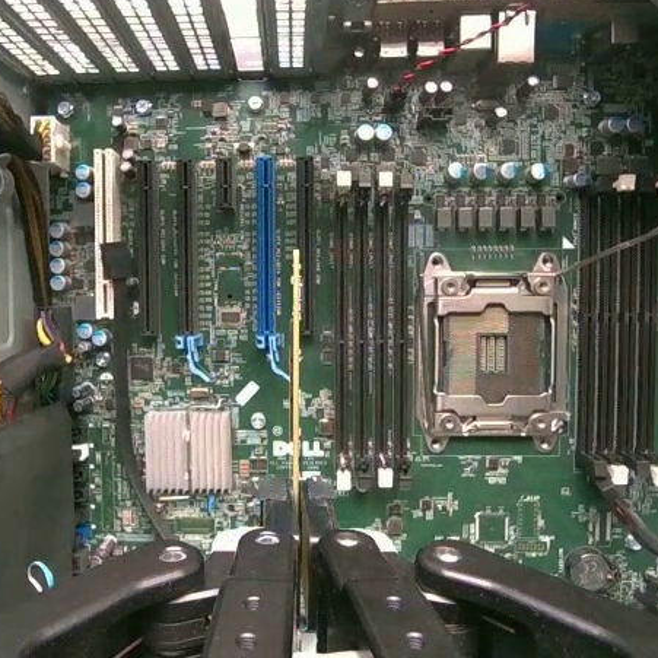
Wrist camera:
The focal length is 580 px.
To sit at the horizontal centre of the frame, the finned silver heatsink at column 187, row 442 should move right.
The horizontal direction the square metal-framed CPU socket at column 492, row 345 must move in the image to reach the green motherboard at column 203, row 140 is left.
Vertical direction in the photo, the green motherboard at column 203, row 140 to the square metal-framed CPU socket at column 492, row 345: down.
